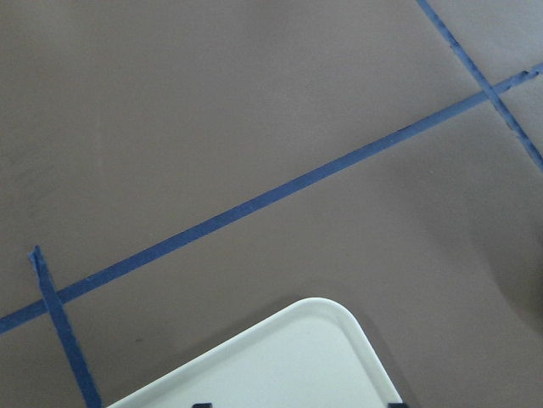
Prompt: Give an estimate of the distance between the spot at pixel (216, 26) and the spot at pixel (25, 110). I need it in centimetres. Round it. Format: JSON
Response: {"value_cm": 17}

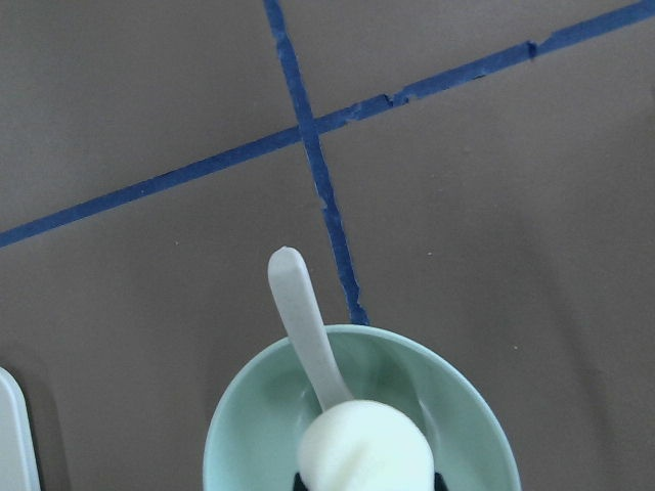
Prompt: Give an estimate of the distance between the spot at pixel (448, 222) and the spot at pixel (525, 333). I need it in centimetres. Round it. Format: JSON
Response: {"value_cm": 7}

